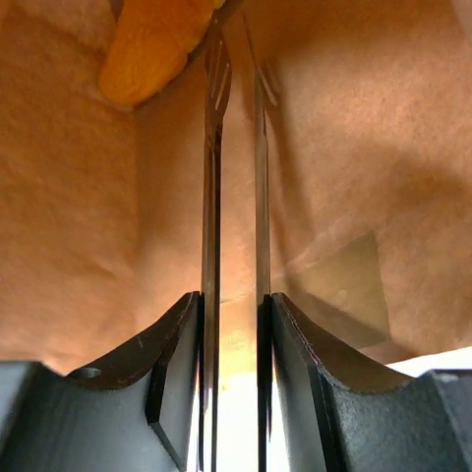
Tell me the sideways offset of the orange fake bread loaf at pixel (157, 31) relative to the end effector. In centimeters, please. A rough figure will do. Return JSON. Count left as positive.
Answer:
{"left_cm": 6}
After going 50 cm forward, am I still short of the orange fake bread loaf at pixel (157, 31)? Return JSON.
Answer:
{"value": false}
